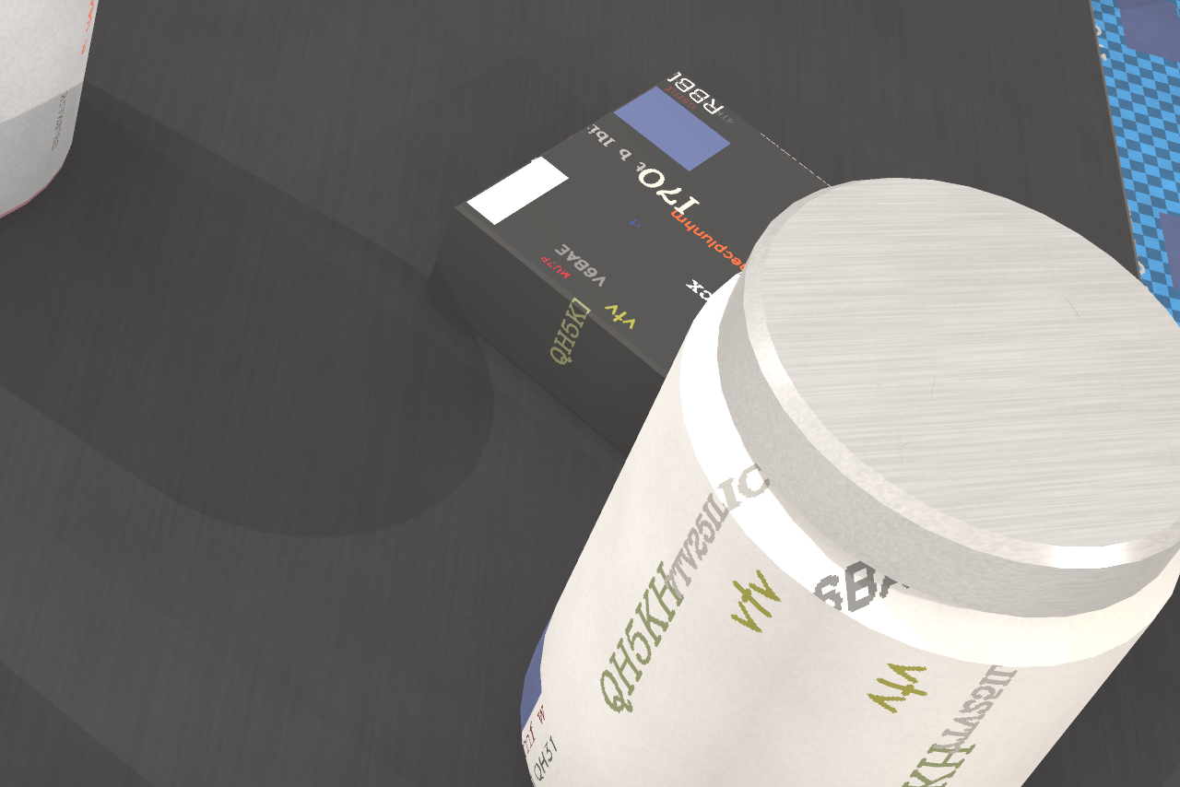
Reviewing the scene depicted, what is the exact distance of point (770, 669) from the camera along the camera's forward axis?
0.321 m

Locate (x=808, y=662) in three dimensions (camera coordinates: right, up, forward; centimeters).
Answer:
(3.0, -3.7, 31.6)

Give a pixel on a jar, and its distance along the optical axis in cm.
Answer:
(875, 511), 29.9 cm

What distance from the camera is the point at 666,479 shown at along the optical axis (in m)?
0.329

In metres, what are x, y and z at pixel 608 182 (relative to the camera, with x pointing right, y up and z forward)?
(0.004, 0.042, 0.455)

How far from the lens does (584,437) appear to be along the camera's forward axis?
0.441 metres

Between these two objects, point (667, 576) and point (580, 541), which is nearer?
point (667, 576)

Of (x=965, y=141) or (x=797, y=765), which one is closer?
(x=797, y=765)

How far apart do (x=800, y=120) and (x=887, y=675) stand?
0.784ft

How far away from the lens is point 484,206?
1.442 feet

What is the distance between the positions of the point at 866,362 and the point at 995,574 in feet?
0.112

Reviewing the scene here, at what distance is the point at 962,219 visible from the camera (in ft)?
1.115

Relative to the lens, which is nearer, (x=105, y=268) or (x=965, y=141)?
(x=105, y=268)

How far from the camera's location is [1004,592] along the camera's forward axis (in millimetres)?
303

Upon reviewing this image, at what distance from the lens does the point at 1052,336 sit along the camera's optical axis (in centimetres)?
32.8

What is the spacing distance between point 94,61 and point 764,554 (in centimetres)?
22.2

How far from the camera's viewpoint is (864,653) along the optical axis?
31.1 centimetres
